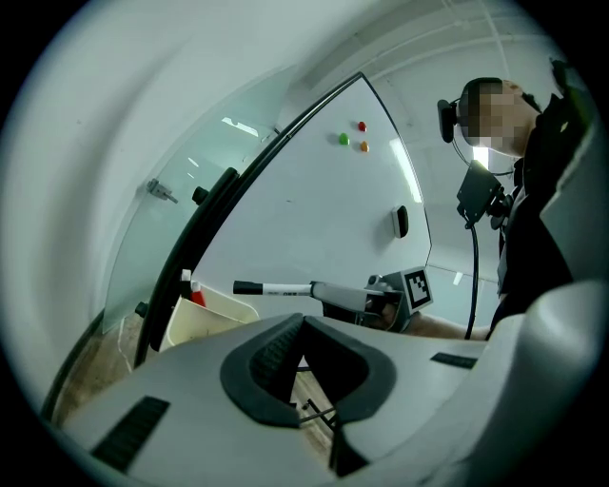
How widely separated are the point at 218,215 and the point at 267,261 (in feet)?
0.345

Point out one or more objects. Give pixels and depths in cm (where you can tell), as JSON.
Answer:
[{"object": "black headset", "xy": [446, 117]}, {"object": "black cable", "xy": [474, 286]}, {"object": "black-capped white whiteboard marker", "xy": [271, 288], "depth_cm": 18.1}, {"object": "cream plastic tray", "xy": [211, 317], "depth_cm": 14.9}]

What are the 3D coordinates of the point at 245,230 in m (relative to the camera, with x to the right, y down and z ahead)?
(-0.089, -0.018, 0.209)

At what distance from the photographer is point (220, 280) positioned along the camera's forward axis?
19.8 cm

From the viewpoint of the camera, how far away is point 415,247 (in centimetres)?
64.0

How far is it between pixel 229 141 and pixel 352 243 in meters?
1.291

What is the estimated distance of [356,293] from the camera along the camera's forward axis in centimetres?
17.9

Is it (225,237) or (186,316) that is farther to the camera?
(225,237)

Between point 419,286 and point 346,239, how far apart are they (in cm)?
18.4

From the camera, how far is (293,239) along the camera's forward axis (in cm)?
25.4

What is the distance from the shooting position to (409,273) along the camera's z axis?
0.182 meters

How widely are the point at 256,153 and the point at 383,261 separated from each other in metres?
1.703

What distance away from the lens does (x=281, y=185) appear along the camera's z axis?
227 mm

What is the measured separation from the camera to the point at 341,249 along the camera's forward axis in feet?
1.060

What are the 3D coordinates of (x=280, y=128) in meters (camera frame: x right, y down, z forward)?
(-0.302, -1.435, 1.517)

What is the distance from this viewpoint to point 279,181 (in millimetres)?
224

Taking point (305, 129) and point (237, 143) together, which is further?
point (237, 143)
